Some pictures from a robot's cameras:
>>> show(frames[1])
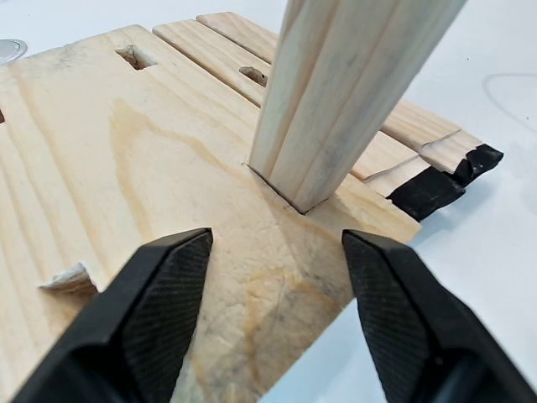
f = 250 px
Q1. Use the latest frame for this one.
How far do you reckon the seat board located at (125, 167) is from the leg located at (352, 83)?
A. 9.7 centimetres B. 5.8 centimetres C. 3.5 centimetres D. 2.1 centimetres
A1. A.

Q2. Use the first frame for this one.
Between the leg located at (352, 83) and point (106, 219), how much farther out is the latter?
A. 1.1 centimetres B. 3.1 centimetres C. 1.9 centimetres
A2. B.

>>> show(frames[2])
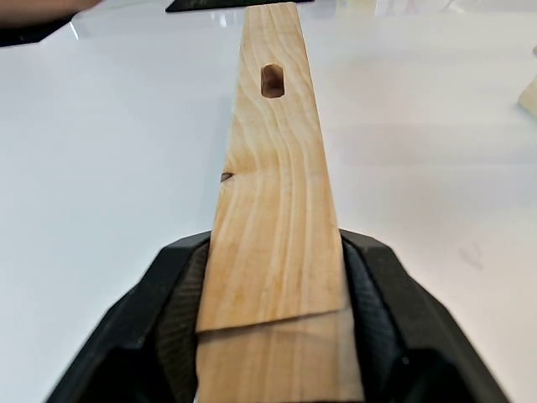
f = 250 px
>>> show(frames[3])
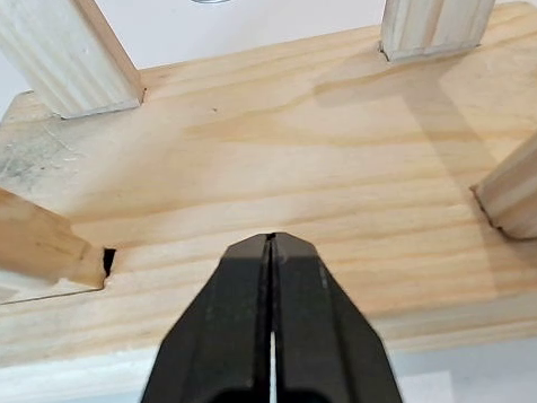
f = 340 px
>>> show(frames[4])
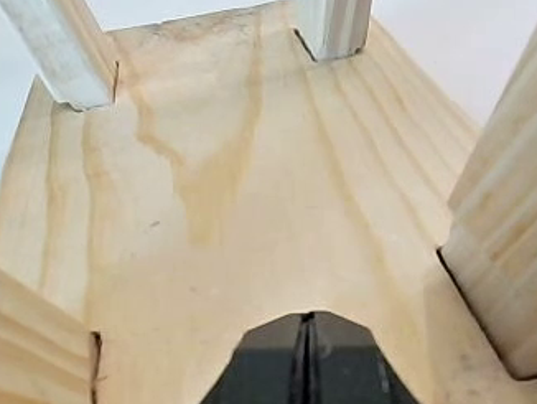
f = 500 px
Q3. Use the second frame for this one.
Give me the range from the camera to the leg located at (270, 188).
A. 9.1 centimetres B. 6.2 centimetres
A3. A.

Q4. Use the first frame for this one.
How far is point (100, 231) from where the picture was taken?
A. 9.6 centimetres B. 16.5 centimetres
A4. A.

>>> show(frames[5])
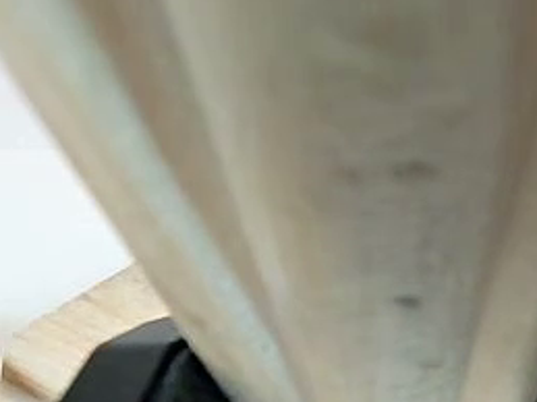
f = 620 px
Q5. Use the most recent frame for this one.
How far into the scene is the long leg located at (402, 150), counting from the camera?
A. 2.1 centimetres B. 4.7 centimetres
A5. B.

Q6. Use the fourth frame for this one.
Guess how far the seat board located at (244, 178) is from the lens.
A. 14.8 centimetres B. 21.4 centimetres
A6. A.

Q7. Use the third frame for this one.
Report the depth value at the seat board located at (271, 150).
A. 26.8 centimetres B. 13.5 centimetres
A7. B.

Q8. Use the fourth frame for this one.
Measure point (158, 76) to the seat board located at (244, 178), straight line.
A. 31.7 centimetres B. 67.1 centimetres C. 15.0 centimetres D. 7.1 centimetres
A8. D.

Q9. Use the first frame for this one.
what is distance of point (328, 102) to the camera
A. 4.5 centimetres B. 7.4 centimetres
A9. B.

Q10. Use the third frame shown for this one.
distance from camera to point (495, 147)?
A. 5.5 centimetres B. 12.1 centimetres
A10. B.

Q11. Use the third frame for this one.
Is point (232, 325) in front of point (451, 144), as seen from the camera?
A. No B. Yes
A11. B.

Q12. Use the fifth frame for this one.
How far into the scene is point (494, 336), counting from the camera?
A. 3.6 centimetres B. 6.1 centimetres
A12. B.

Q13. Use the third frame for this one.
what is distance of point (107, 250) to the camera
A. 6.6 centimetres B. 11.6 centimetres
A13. B.

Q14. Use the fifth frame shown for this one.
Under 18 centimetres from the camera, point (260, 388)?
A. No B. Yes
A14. B.

